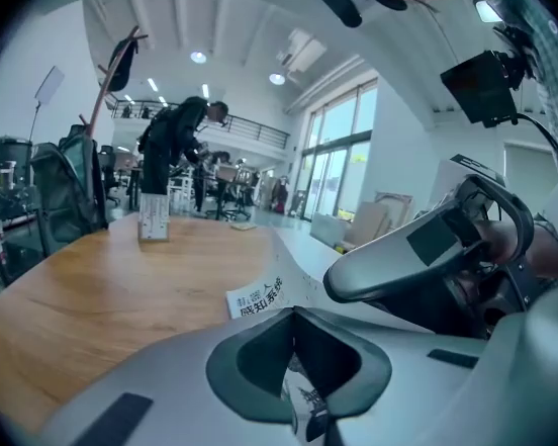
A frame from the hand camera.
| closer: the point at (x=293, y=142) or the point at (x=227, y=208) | The point at (x=227, y=208) |
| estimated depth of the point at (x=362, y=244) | 8 ft |
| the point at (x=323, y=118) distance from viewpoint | 15 ft |
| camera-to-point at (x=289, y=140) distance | 19 ft |
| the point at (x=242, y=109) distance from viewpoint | 16 ft |
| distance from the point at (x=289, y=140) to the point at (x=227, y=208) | 13 ft |
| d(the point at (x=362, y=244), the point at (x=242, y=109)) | 20 ft |
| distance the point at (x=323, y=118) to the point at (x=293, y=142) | 5 ft |
